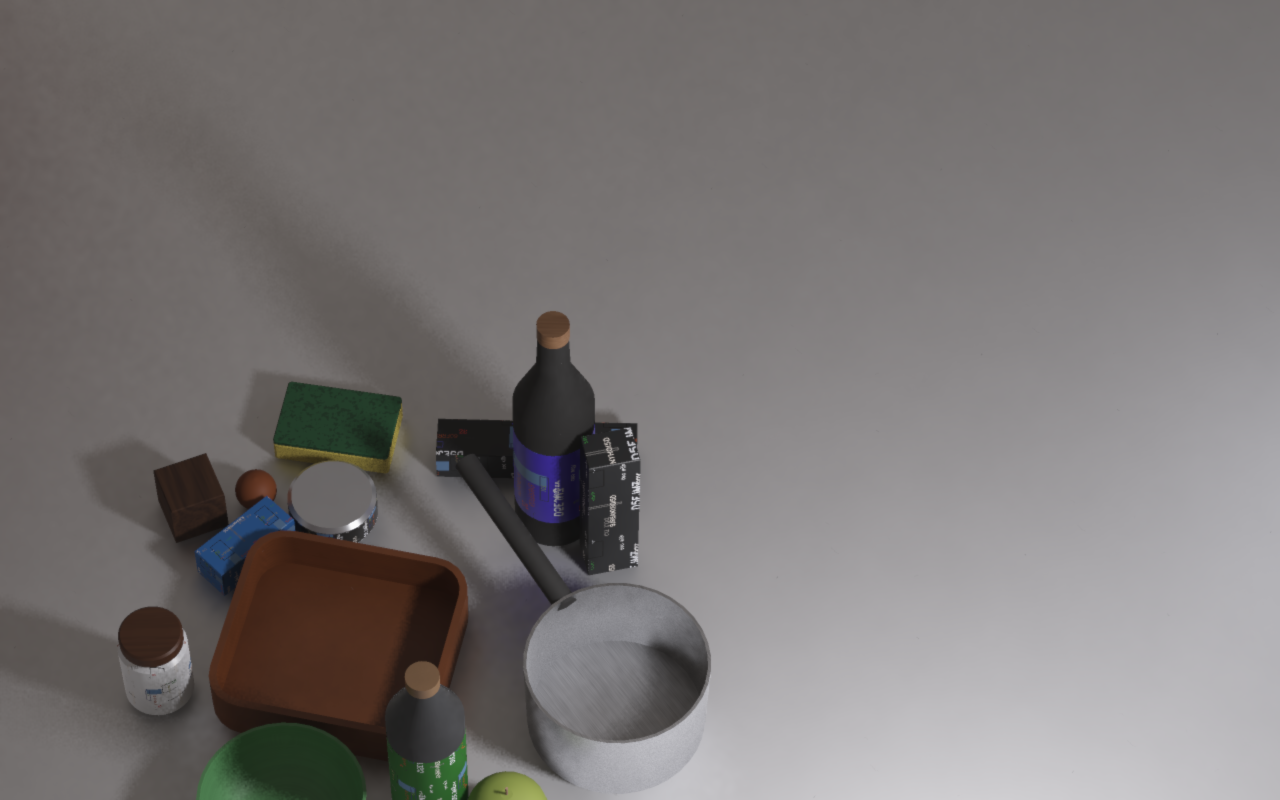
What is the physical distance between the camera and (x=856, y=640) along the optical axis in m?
3.310

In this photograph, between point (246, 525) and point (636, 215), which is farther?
point (636, 215)

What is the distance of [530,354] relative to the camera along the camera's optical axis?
3.500 m

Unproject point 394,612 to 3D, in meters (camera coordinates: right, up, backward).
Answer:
(-0.231, -0.200, -3.317)

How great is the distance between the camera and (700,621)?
332.0cm

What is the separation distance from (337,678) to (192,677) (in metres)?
0.134

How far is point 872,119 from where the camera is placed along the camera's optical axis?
3687 millimetres

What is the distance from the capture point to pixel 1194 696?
3280 mm

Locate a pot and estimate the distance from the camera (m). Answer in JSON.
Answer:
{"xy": [605, 669], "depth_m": 3.282}

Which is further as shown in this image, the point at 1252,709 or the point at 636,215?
the point at 636,215

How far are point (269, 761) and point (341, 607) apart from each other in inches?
7.31

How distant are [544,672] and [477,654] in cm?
6.7

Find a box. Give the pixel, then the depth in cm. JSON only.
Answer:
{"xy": [237, 543], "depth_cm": 332.0}

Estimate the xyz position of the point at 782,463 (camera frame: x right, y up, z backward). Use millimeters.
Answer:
(139, -62, -3428)

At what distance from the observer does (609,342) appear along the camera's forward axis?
3510 mm

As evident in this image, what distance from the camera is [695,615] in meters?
3.324

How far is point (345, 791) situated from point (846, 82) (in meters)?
0.996

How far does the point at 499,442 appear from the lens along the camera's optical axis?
3.392 metres
